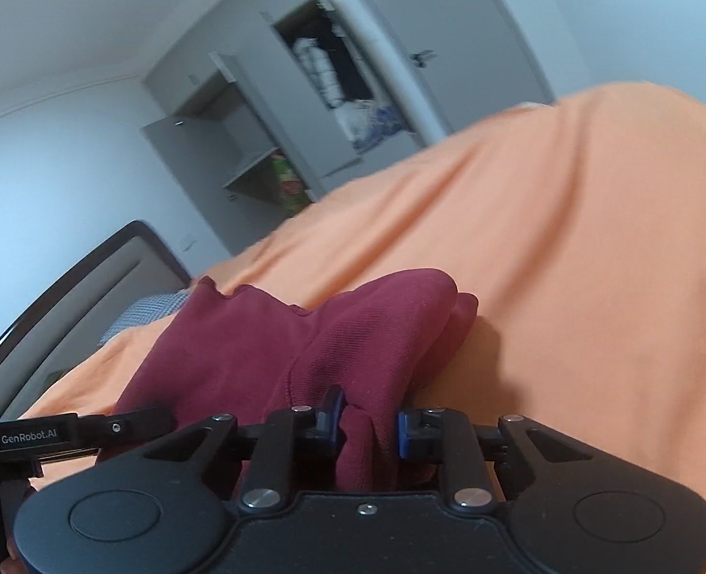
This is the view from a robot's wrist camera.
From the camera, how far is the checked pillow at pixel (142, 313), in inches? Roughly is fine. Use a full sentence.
The z-distance from the camera to the checked pillow at pixel (142, 313) is 59 inches.
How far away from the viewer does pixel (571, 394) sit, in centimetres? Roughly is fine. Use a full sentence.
From the lens, pixel (571, 394) is about 17 centimetres away.
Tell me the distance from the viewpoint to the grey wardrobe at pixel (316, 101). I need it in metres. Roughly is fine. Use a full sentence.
The distance from the camera to the grey wardrobe at pixel (316, 101) is 2.47 metres.
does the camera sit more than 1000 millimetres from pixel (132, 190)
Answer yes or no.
yes
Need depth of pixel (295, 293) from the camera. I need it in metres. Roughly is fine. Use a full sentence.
The distance between the lens and pixel (295, 293) is 0.52 metres.
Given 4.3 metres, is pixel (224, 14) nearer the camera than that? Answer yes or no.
yes
